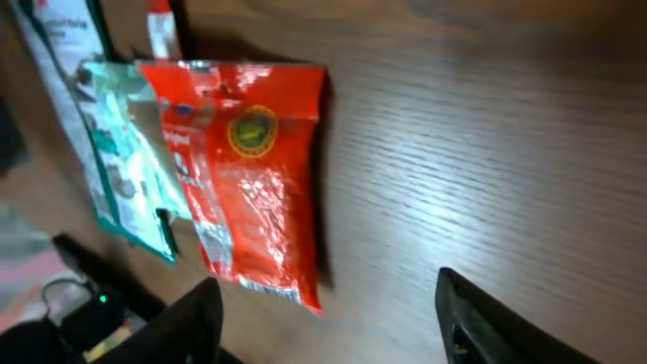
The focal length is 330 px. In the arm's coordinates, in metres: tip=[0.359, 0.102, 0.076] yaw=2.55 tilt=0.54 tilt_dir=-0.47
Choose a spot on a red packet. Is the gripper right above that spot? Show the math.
Red packet: pixel (257, 172)
Where the gripper would land: (412, 179)
Offset right in the picture ~ -0.075 m
Offset up in the picture ~ -0.003 m
Picture right, in the arm's axes = (cos(yaw), sin(yaw)) = (cos(2.55), sin(2.55)) = (-0.830, 0.558)
Picture up, in the arm's axes = (-sin(yaw), cos(yaw)) = (-0.558, -0.830)
Move = offset right * picture right + offset up * picture up = -0.075 * (-0.830, 0.558) + (-0.003) * (-0.558, -0.830) = (0.064, -0.039) m
New position = tip + move = (0.359, 0.102) + (0.064, -0.039) = (0.423, 0.063) m
Distance to move = sqrt(0.064**2 + (-0.039)**2) = 0.075 m
Lined up (within 0.02 m)? 0.075 >= 0.02, so no
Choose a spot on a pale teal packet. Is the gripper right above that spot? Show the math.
Pale teal packet: pixel (124, 167)
Where the gripper would land: (412, 179)
Offset right in the picture ~ -0.246 m
Offset up in the picture ~ -0.050 m (measured in the arm's xy plane; from this camera angle, the point appears above the landing spot)
Picture right, in the arm's axes = (cos(yaw), sin(yaw)) = (cos(2.55), sin(2.55)) = (-0.830, 0.558)
Picture up, in the arm's axes = (-sin(yaw), cos(yaw)) = (-0.558, -0.830)
Move = offset right * picture right + offset up * picture up = -0.246 * (-0.830, 0.558) + (-0.050) * (-0.558, -0.830) = (0.232, -0.096) m
New position = tip + move = (0.359, 0.102) + (0.232, -0.096) = (0.591, 0.006) m
Distance to move = sqrt(0.232**2 + (-0.096)**2) = 0.251 m
Lined up (within 0.02 m)? 0.251 >= 0.02, so no
